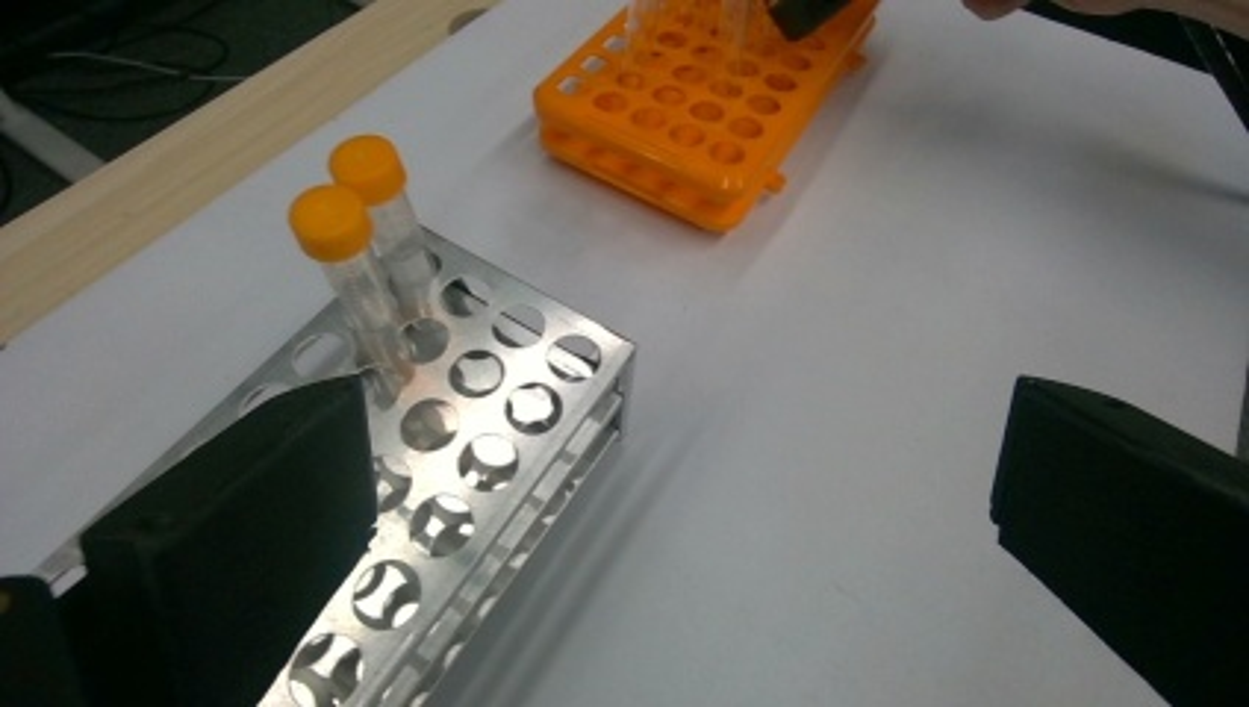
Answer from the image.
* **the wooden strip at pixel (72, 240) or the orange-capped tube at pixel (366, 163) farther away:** wooden strip
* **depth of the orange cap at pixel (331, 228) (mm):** 179
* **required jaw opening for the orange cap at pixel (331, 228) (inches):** 0.7
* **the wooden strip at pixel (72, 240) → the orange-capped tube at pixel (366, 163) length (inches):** 11.1
